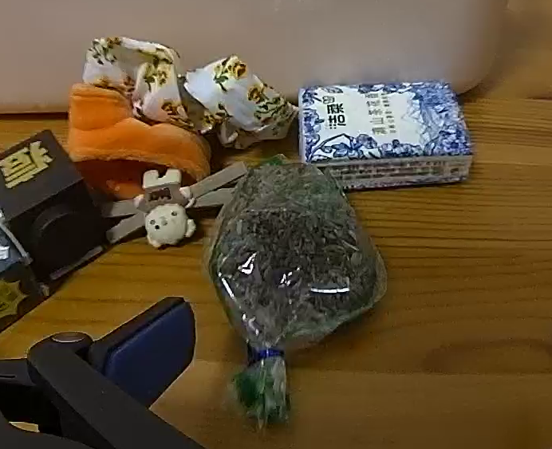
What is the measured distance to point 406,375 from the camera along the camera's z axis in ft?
0.56

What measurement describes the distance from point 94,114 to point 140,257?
54 mm

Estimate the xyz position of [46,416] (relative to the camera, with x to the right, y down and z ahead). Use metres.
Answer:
(-0.038, 0.031, 0.088)

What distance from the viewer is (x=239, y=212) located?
0.18 meters

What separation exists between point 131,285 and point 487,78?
0.19m

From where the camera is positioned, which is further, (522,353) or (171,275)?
(171,275)

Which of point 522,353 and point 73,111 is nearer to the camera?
point 522,353

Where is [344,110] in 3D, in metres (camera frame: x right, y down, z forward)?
(0.026, -0.044, 0.224)

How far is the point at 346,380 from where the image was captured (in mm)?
171

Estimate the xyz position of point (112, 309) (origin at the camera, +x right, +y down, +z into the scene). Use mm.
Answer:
(-56, 29, 197)

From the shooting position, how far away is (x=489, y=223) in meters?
0.21

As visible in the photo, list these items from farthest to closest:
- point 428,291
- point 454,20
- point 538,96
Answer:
point 538,96, point 454,20, point 428,291

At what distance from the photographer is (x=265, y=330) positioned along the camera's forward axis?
16.9 centimetres

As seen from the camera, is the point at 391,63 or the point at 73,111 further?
the point at 391,63

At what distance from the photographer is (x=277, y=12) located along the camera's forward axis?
21.4cm

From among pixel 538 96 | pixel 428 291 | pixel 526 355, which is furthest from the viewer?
pixel 538 96

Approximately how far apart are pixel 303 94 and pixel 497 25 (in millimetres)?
88

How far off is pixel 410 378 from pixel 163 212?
0.10 meters

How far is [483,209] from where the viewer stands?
0.21 meters

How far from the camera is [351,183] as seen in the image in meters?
0.22

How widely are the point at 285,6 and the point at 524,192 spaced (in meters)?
0.12

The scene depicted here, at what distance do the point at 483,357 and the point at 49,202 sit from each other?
0.15m

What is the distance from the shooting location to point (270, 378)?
0.537ft
